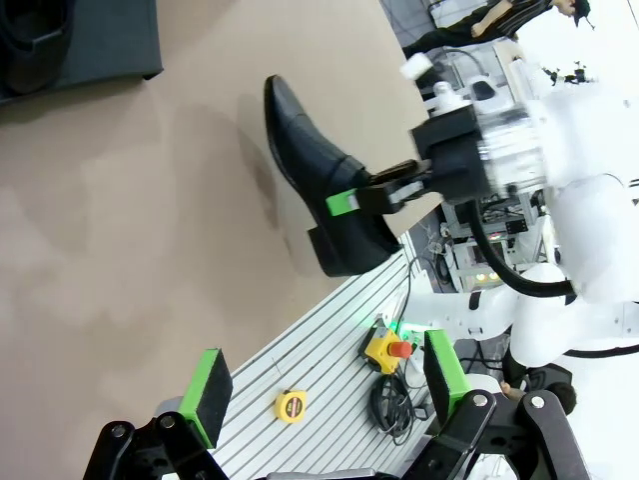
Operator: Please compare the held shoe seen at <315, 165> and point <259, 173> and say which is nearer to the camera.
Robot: The held shoe seen at <315, 165>.
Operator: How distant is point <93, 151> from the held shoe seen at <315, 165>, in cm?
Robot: Approx. 25.4 cm.
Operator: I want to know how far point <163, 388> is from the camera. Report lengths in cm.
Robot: Approx. 35.8 cm.
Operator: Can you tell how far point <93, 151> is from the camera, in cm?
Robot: Approx. 33.1 cm.
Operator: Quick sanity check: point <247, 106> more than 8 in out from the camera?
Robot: Yes.
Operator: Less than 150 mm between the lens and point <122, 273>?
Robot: No.
